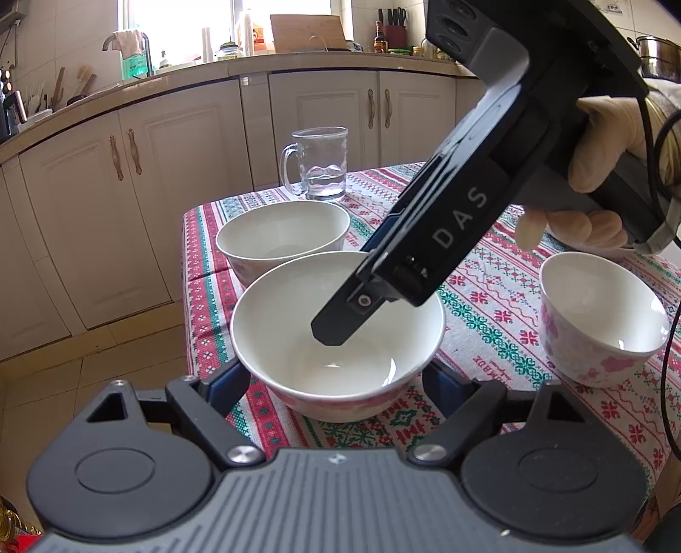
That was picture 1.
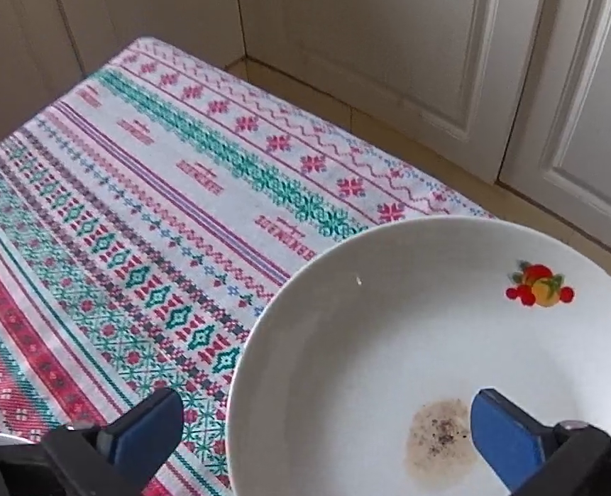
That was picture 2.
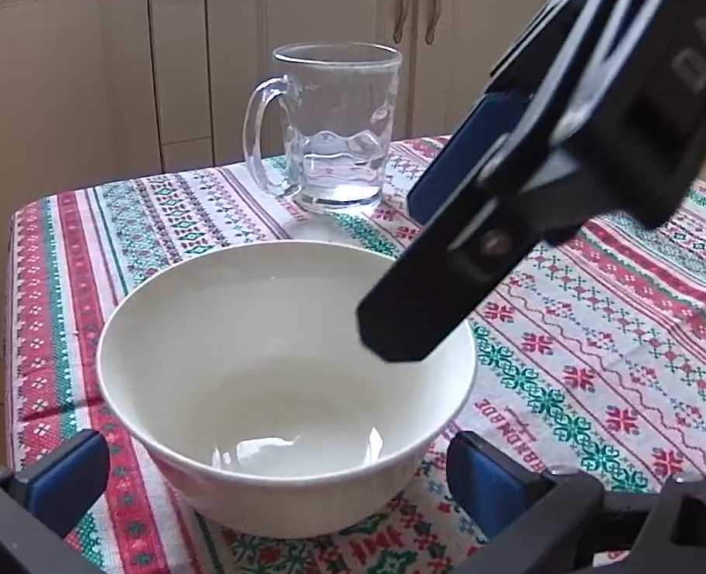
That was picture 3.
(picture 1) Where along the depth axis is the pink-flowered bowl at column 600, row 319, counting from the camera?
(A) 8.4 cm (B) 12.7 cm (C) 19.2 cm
C
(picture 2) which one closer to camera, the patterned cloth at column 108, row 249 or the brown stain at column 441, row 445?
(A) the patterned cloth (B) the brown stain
B
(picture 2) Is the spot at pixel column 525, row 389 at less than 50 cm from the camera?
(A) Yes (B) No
A
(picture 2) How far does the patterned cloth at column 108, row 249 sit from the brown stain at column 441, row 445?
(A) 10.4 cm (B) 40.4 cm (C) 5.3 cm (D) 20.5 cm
D
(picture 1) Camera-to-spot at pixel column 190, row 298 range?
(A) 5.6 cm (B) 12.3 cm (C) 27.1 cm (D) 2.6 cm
C
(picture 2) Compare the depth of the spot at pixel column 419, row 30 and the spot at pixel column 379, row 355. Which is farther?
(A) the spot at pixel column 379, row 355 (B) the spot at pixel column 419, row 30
B
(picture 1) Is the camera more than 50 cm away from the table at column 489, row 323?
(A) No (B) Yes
A
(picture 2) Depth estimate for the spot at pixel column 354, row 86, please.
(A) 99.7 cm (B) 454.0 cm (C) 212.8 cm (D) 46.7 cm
A
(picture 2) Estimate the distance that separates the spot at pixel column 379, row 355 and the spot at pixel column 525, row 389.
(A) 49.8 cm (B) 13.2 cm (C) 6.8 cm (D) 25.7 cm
C
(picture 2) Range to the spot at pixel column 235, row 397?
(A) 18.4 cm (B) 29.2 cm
A
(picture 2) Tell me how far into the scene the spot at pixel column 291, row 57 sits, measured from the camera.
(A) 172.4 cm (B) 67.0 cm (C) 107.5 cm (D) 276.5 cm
C
